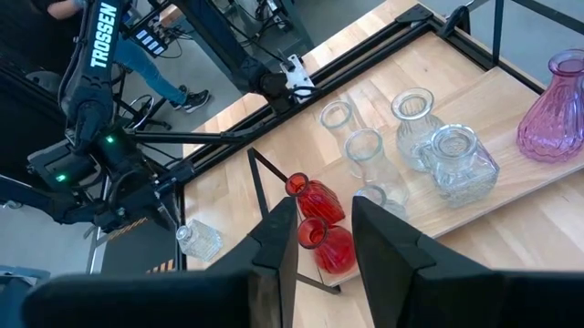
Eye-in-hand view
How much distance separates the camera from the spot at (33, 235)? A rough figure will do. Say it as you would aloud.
two thousand six hundred forty-seven millimetres
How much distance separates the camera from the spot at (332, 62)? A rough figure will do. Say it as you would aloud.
seven hundred twenty-four millimetres
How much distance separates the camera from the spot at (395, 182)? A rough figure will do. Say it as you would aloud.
four hundred fifty-seven millimetres
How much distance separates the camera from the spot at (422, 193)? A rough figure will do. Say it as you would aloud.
four hundred thirty-five millimetres
